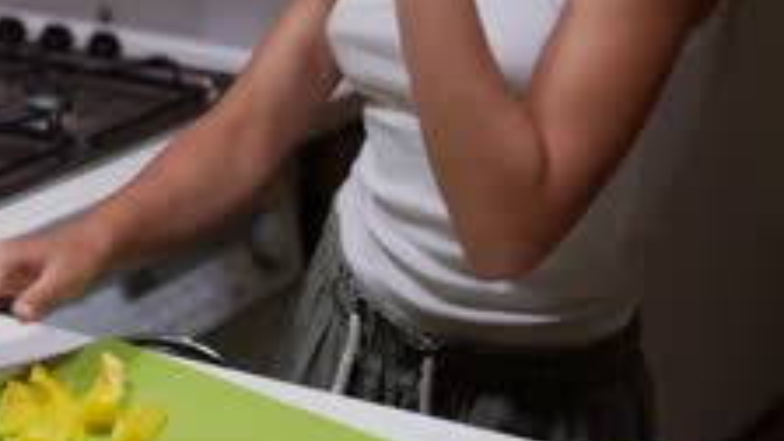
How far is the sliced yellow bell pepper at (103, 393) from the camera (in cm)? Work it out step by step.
Edge pixels: (121, 359), (89, 434)
Real size ≈ 5.3 cm
Size in pixels = √((121 − 89)² + (434 − 359)²) = 82 px
Focal length ≈ 2090 px
Distance from the camera = focal length × real size ÷ size in pixels = 2090 × 5.3 ÷ 82 = 135.1 cm
